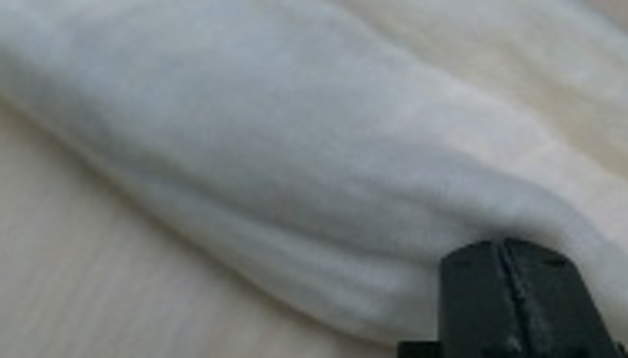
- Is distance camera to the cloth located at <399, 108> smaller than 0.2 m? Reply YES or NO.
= YES.
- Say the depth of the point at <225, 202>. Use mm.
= 101
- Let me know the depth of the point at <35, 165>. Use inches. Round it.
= 5
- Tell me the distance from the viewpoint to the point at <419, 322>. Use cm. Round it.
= 9
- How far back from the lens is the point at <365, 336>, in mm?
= 98
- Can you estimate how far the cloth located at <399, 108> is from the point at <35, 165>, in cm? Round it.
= 6
